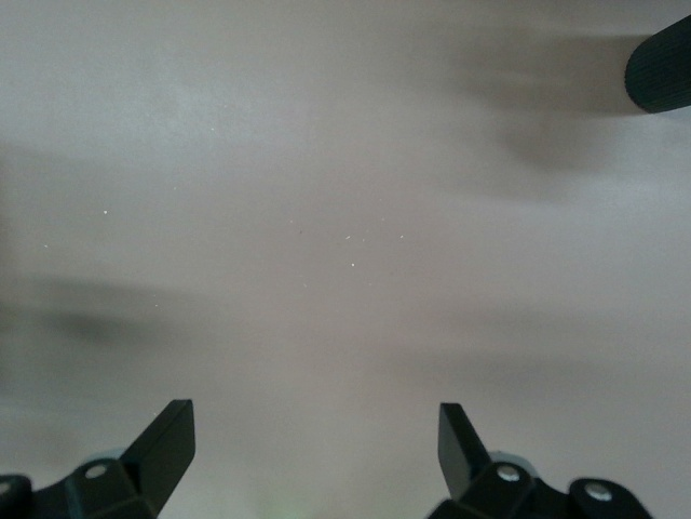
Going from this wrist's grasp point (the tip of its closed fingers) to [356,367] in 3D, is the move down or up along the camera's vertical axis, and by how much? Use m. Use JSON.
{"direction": "down", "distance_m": 0.094}

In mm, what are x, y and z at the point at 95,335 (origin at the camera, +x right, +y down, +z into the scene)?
(-372, 110, 610)

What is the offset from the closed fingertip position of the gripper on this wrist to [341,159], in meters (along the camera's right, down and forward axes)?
(0.002, -0.196, 0.396)

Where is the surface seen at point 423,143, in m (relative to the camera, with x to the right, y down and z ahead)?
(0.100, -0.156, 0.553)

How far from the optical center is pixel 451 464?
5.32 inches

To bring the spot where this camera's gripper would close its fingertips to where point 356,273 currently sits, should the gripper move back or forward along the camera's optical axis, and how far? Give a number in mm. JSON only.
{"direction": "forward", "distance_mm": 421}

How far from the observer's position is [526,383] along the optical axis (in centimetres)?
60.6

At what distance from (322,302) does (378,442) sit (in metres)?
0.234

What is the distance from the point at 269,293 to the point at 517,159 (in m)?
0.385

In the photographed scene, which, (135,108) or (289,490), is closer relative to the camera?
(135,108)

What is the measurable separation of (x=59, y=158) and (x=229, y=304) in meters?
0.305

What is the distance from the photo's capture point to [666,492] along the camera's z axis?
0.630m

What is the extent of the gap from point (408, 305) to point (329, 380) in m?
0.160

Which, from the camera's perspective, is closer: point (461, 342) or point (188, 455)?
point (188, 455)

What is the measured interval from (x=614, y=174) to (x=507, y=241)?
0.541 ft

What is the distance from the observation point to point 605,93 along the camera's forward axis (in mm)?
538

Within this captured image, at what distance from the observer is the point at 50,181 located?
0.573 m

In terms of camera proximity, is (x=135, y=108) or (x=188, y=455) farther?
(x=135, y=108)

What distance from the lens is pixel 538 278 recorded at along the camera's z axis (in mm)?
580

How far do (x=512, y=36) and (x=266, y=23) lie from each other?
1.035 ft

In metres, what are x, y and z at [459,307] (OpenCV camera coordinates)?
(0.157, 0.066, 0.590)

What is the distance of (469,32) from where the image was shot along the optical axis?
529 mm

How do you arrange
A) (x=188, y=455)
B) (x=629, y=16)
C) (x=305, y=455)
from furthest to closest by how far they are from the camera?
(x=305, y=455) → (x=629, y=16) → (x=188, y=455)

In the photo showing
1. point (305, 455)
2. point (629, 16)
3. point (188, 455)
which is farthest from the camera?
point (305, 455)

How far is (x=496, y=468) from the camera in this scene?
0.342 feet

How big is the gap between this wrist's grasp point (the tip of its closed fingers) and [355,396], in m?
0.474

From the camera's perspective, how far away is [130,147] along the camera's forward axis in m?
0.563
